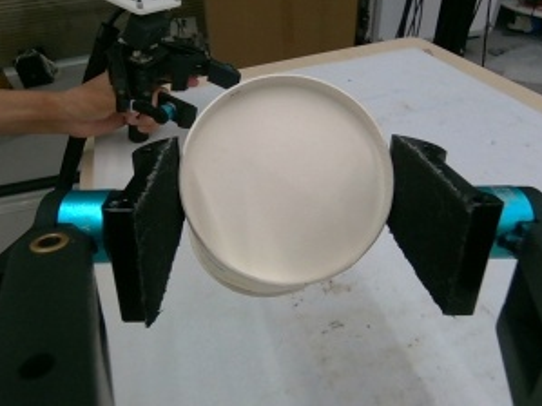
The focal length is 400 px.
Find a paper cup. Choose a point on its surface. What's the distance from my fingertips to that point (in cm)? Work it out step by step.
Where the fingertips would meet: pixel (284, 211), depth ≈ 11.2 cm
Paper cup: pixel (287, 169), depth ≈ 10.1 cm
Forward = object depth - fingertip depth = 10.1 - 11.2 = -1.1 cm
Right of the fingertips ≈ 0.0 cm
Down from the fingertips ≈ -1.1 cm
Distance = sqrt(forward^2 + right^2 + down^2) = sqrt((-1.1)^2 + 0.0^2 + (-1.1)^2) = 1.6 cm
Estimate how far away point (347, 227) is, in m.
0.098
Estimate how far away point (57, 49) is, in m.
2.633
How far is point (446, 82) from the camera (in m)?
0.528
